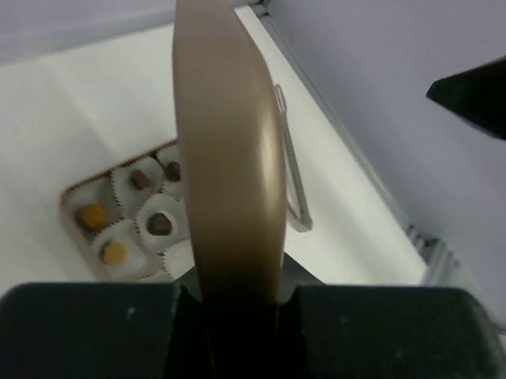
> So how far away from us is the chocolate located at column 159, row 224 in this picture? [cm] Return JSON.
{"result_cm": 39.9}
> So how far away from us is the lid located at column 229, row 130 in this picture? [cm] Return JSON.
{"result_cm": 5.5}
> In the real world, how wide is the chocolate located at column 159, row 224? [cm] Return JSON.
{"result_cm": 3.0}
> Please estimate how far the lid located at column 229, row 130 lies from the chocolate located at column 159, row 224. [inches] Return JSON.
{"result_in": 14.5}
